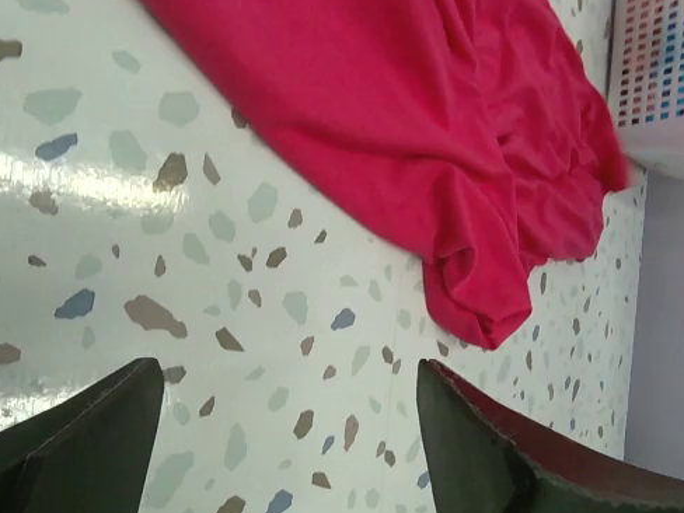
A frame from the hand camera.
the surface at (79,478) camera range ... 9 cm
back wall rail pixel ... can't see any back wall rail
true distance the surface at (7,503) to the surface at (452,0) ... 33 cm
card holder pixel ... not in view
